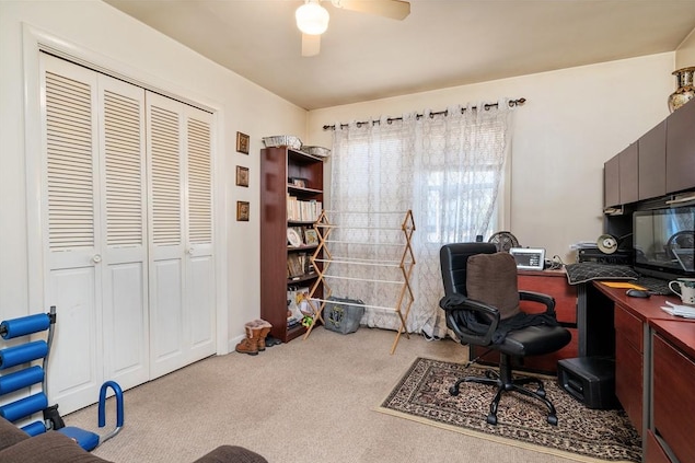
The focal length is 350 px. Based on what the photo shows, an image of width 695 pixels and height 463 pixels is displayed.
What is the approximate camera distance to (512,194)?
328 centimetres

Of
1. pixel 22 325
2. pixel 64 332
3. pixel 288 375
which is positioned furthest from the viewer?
pixel 288 375

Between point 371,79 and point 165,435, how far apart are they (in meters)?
3.15

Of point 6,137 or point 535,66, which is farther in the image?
point 535,66

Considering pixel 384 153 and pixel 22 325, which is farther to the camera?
pixel 384 153

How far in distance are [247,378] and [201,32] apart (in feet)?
8.36

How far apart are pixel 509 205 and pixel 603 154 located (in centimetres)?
84

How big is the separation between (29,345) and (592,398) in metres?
3.09

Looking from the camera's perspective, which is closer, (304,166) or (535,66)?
(535,66)

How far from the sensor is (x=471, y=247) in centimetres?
251

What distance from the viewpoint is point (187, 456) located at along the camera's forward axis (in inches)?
67.4

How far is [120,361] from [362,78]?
3.00 meters

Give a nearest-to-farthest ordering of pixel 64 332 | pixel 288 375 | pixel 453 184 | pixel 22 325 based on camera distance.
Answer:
pixel 22 325 < pixel 64 332 < pixel 288 375 < pixel 453 184

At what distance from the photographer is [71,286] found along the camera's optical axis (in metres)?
2.10

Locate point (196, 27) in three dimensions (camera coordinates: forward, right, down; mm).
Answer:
(2443, -1058, -1427)

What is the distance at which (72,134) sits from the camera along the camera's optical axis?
6.87 ft

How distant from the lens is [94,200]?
7.22 feet

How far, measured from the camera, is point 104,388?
1.94m

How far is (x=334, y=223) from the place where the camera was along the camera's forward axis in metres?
4.07

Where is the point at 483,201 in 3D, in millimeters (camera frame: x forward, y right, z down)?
(3315, 1293, -282)

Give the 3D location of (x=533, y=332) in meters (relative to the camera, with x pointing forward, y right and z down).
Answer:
(2.13, 1.14, 0.61)

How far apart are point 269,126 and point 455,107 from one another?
6.21 ft

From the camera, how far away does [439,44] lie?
8.65 ft
